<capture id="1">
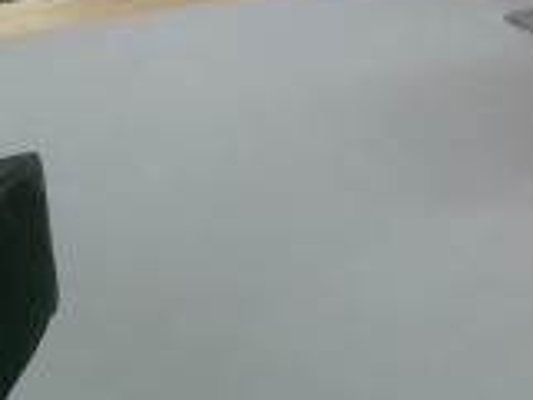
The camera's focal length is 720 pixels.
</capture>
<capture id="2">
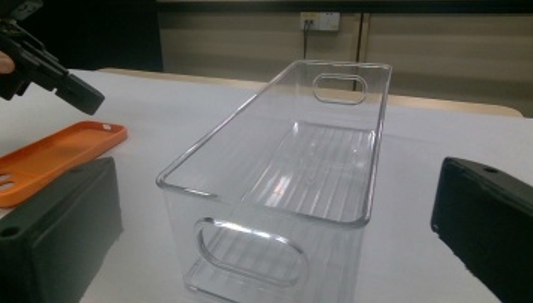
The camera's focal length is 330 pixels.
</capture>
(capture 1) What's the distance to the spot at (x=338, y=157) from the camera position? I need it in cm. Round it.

Maybe 32 centimeters.

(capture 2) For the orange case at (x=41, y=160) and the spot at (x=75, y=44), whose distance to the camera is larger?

It's the spot at (x=75, y=44).

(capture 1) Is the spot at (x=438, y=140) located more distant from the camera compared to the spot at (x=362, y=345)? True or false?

True

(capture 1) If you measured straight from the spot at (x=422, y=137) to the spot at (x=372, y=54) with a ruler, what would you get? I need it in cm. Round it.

That's roughly 9 centimeters.

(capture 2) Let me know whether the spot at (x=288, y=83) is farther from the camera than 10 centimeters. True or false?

True

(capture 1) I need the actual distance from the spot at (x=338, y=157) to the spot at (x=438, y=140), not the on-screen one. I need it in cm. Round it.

They're about 5 centimeters apart.

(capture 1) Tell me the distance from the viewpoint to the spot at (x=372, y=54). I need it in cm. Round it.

The spot at (x=372, y=54) sits about 41 centimeters away.

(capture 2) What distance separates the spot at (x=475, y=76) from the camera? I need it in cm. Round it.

The camera is 139 centimeters from the spot at (x=475, y=76).

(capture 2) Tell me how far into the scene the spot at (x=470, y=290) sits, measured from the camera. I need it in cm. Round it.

I'd say 19 centimeters.

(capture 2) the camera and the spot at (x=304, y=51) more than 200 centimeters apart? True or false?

False

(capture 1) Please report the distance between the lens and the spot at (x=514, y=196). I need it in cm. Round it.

31 centimeters or so.

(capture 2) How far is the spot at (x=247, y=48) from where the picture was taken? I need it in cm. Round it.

I'd estimate 161 centimeters.

